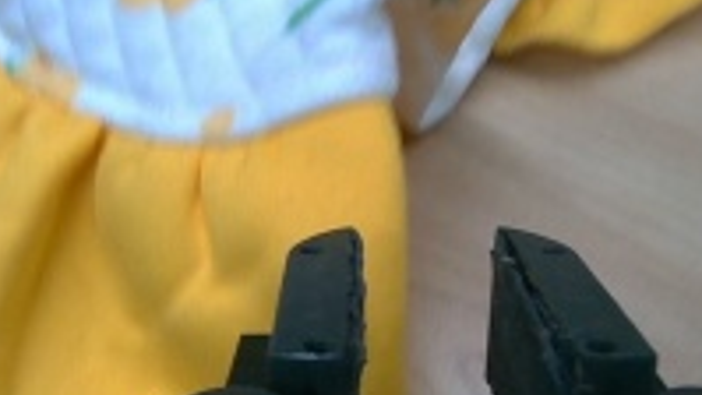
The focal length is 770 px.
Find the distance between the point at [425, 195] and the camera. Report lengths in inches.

That's 6.8 inches.

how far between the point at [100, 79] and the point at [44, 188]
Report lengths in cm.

Roughly 2.5 centimeters in a straight line.

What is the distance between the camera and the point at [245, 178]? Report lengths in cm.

Roughly 12.6 centimeters.

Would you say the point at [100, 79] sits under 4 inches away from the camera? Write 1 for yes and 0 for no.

0

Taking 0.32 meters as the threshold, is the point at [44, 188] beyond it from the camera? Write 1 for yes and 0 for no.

0

